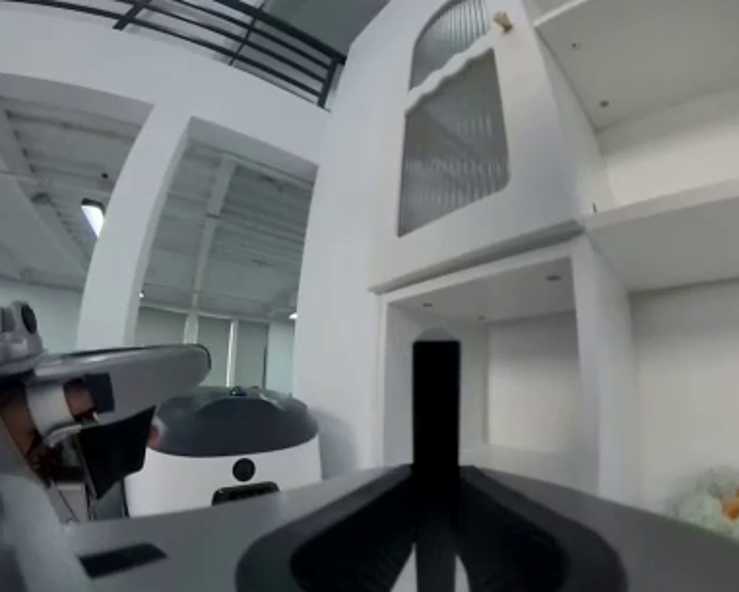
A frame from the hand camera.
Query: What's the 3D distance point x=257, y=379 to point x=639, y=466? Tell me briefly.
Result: It comes to 611.7 cm.
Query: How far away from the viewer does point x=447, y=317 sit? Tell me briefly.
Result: The depth is 46.5 cm.
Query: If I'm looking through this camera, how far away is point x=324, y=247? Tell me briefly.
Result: About 138.4 cm.
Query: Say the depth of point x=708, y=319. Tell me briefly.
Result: Approximately 21.6 cm.
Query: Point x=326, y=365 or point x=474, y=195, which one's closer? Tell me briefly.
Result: The nearer one is point x=474, y=195.
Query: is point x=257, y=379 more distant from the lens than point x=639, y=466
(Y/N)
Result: Y
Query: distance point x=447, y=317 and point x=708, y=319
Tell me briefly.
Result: It's about 39.1 cm.
